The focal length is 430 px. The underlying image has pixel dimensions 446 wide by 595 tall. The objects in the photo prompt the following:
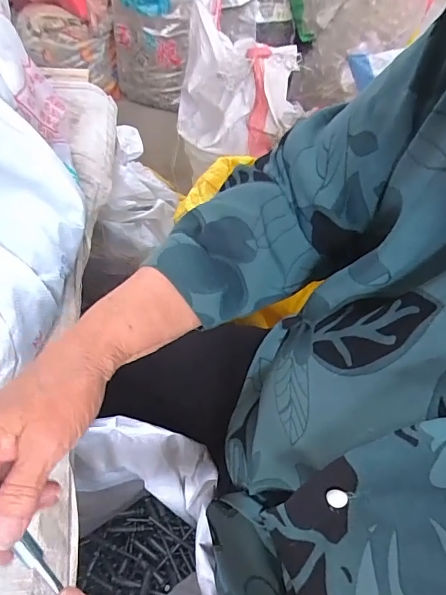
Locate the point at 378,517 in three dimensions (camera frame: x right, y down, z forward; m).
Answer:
(0.078, 0.112, 0.206)

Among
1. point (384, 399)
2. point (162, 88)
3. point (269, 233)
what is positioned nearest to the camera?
point (384, 399)

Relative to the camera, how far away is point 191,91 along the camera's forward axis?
94.2cm

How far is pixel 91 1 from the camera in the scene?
1465 mm

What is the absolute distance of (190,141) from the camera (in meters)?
0.938

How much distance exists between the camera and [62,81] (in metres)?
0.722

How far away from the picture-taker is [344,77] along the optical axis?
59.26 inches

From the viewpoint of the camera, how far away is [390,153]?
0.258 metres

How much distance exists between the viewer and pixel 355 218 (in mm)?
291

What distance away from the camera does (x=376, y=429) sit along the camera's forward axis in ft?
0.716

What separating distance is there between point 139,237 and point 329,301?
53.9 centimetres

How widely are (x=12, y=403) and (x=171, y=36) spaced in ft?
4.916

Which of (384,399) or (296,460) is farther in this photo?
(296,460)

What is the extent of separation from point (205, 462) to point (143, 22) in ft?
4.610

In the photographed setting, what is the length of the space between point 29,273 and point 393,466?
345mm

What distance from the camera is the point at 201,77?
0.925 m

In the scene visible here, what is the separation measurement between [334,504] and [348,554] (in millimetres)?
26

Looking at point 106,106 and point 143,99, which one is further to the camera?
point 143,99

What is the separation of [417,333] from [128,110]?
1.649m

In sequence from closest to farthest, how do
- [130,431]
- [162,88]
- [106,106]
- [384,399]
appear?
[384,399]
[130,431]
[106,106]
[162,88]

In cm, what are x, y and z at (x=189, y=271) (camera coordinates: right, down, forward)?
(-2.6, -1.6, 31.6)

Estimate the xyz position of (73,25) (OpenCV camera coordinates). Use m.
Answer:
(-0.488, -0.856, 1.484)

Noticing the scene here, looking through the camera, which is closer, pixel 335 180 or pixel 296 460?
pixel 296 460
